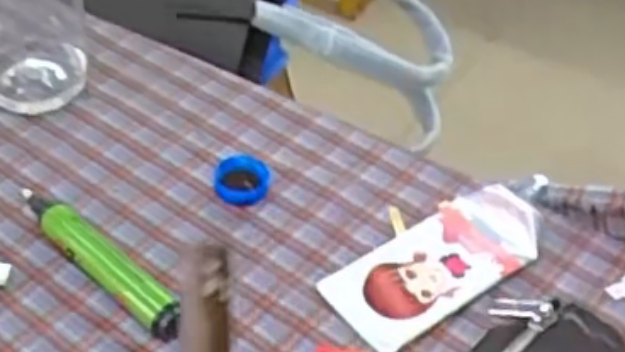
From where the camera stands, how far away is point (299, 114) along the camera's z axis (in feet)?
1.94

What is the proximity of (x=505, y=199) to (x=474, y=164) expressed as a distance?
1393mm

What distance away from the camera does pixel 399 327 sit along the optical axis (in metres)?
0.48

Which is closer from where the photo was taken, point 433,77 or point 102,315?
point 102,315

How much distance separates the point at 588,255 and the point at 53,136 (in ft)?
0.98

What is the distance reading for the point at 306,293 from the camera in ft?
1.61

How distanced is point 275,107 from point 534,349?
0.702ft

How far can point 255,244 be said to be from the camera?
512 millimetres

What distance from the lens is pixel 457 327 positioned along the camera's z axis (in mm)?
481

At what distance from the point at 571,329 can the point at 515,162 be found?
147.0 centimetres

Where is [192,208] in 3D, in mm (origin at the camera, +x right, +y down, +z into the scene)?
(-64, 17, 529)

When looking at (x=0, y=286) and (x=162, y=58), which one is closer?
(x=0, y=286)

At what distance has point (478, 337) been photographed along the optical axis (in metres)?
0.48

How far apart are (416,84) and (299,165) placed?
0.48 m

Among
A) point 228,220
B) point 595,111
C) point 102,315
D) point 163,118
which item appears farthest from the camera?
point 595,111

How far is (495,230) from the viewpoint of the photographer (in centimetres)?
51.6

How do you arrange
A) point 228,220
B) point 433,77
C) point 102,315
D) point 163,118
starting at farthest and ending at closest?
point 433,77 → point 163,118 → point 228,220 → point 102,315

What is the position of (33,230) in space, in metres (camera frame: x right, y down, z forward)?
(-0.146, 0.028, 0.508)

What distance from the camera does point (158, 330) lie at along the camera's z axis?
45.9 centimetres

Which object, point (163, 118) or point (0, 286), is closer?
point (0, 286)

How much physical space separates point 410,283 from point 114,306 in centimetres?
14.7

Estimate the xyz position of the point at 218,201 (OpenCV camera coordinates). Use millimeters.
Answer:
(-51, 14, 532)

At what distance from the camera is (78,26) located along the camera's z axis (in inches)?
25.18
